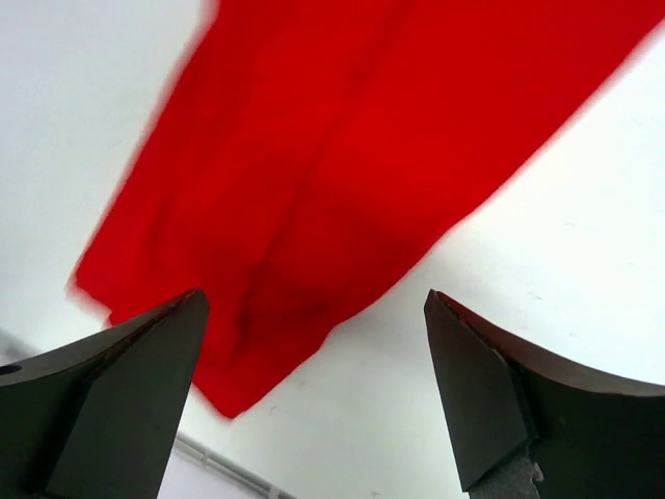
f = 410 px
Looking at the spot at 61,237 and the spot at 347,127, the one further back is the spot at 61,237.
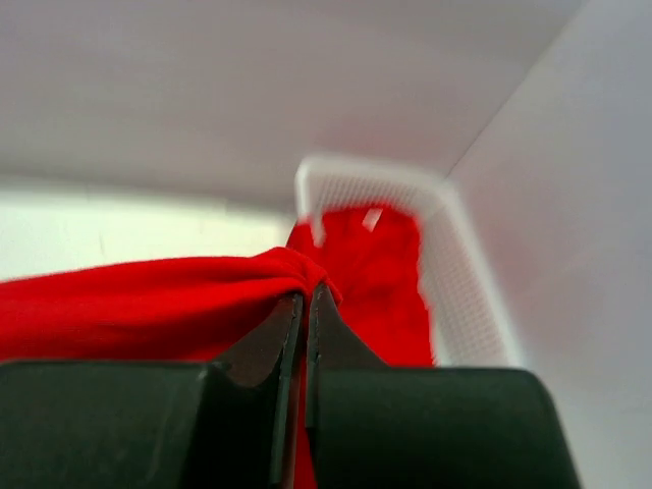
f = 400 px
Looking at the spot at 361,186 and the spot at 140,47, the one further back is the spot at 361,186.
